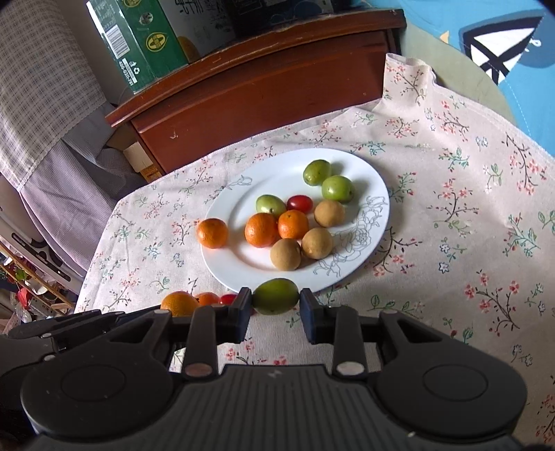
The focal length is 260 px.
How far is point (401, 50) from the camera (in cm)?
29.0
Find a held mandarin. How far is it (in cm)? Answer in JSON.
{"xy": [178, 303], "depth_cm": 17.8}
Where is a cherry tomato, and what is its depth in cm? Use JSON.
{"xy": [299, 203], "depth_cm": 25.9}
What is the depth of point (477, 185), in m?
0.21
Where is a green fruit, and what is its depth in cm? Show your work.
Position in the image: (275, 295)
Edge pixels: (269, 280), (281, 313)
Span in pixels = √((281 − 269)² + (313 − 280)²) = 35 px
Real span ≈ 2.0 cm
Distance = focal length × real span ÷ span in pixels = 260 × 2.0 ÷ 35 = 14.9 cm
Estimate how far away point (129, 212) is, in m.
0.42
